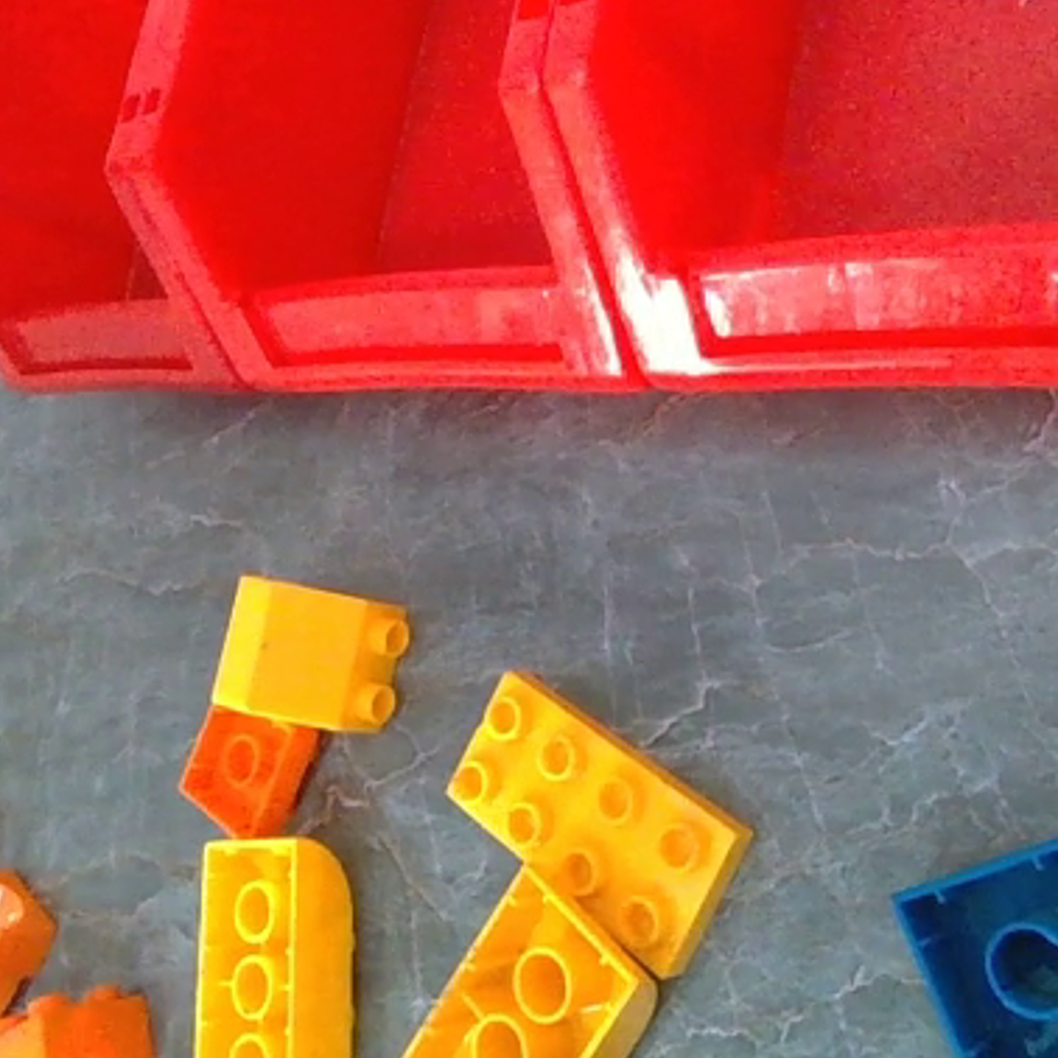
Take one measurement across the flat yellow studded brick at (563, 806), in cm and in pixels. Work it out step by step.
Actual size ≈ 6.4 cm
Endpoints: (471, 742), (712, 910)
Size in the image = √((712 - 471)² + (910 - 742)²) = 294 px
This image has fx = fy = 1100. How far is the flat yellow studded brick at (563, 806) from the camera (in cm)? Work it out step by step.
Depth = focal length × actual size / size in the image = 1100 × 6.4 / 294 = 23.9 cm
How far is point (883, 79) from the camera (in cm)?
23.8
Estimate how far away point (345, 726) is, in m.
0.26
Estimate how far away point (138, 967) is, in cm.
30.0
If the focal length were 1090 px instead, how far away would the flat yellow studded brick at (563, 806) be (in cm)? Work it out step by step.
Depth = focal length × actual size / size in the image = 1090 × 6.4 / 294 = 23.7 cm
